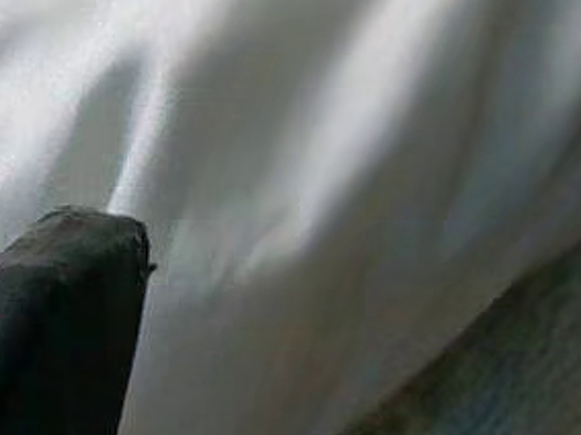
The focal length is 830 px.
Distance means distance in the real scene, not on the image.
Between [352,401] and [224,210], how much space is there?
0.076 metres

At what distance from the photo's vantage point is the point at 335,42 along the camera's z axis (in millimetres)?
185

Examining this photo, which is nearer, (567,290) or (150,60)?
(150,60)

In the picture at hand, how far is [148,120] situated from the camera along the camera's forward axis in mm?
160

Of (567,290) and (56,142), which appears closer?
(56,142)

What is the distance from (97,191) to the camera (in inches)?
6.50

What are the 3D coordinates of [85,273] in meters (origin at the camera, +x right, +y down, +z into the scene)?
(-0.019, 0.005, 0.082)

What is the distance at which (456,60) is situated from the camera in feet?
0.630

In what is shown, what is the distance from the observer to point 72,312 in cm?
7.9

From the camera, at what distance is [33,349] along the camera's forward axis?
0.071 metres

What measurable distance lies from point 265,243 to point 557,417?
16.5cm

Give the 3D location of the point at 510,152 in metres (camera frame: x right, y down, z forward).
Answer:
(0.054, -0.016, 0.202)

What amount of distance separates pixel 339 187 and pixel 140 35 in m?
0.054

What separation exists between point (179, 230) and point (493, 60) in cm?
9.2

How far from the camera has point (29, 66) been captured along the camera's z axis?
185 millimetres

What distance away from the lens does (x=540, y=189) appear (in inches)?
8.39

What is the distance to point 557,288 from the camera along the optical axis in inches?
12.42

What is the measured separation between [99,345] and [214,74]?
0.300 ft

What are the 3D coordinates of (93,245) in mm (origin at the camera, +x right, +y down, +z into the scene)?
(-20, 3, 88)
